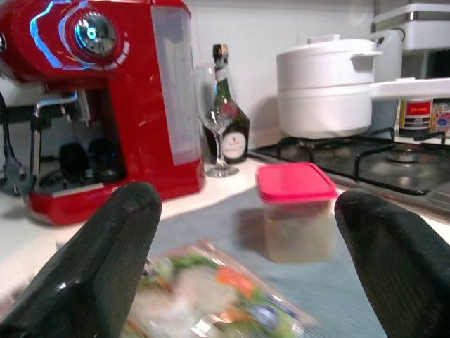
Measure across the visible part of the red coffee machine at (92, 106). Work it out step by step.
Actual span ≈ 21.8 cm
Opposite edges: (34, 112), (194, 98)
Span in pixels = √((194 − 34)² + (112 − 98)²) = 161 px
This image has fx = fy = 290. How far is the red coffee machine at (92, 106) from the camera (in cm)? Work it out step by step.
Depth = focal length × actual span / span in pixels = 290 × 21.8 / 161 = 39.3 cm
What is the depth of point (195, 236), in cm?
31.7
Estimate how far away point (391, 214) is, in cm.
7.5
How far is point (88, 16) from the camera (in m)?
0.34
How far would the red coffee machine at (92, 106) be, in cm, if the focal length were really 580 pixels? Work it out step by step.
Depth = focal length × actual span / span in pixels = 580 × 21.8 / 161 = 78.5 cm
